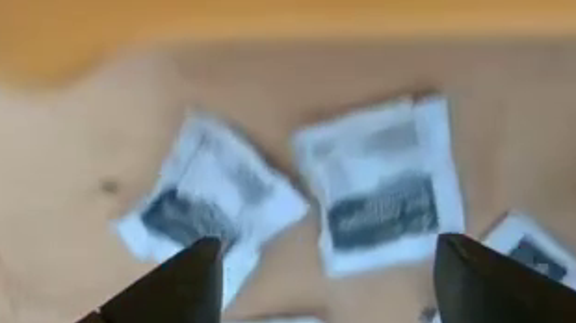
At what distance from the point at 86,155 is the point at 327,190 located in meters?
0.081

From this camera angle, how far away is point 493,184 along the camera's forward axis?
7.69 inches

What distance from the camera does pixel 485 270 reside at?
89 mm

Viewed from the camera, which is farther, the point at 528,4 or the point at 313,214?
the point at 313,214

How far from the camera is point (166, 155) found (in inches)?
7.72

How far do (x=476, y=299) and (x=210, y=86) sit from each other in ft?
0.390

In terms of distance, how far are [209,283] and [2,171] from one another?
143 millimetres

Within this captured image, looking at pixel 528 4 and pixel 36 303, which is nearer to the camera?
pixel 528 4

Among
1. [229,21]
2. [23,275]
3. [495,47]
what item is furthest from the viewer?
[23,275]

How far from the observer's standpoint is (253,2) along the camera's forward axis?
0.144 metres

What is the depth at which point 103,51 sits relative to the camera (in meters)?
0.121

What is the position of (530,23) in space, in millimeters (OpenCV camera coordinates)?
(50, -29, 125)

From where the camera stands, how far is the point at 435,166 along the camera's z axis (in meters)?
0.193

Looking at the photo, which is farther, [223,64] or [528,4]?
[223,64]

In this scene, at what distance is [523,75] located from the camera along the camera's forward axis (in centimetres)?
18.1

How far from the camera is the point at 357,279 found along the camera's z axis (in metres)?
0.212

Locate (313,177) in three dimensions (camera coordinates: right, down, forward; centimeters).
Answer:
(0.8, 0.5, 19.5)

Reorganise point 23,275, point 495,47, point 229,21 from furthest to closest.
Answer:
point 23,275
point 495,47
point 229,21

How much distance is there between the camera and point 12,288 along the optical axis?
220 millimetres

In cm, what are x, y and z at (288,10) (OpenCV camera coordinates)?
(0.0, -3.4, 13.4)

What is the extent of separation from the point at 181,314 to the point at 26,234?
158 mm

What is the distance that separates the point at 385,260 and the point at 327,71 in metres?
0.070
